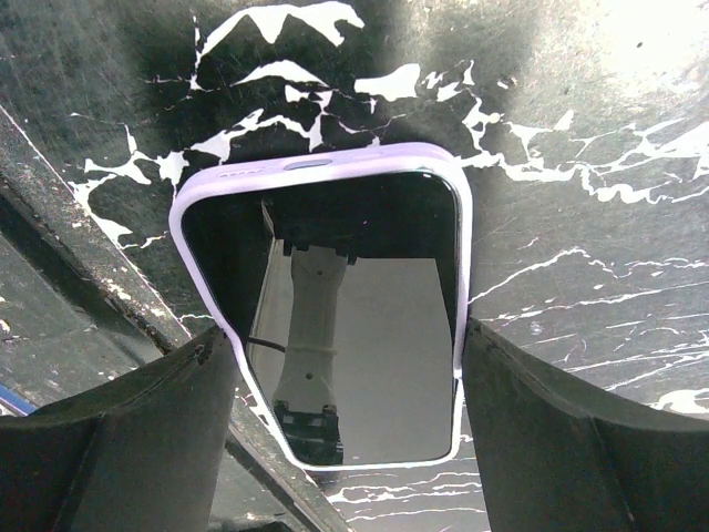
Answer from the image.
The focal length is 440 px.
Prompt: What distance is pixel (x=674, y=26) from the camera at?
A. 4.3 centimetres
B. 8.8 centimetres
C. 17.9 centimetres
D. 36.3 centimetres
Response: B

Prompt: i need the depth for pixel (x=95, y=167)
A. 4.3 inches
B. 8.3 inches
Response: A

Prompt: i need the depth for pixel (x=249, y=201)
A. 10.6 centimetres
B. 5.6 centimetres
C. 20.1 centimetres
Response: A

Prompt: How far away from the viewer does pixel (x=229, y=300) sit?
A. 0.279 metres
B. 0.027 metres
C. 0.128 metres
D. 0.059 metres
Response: C

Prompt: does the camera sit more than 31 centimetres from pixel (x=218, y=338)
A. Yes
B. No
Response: B

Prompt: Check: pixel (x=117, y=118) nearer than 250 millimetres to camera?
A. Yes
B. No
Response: A

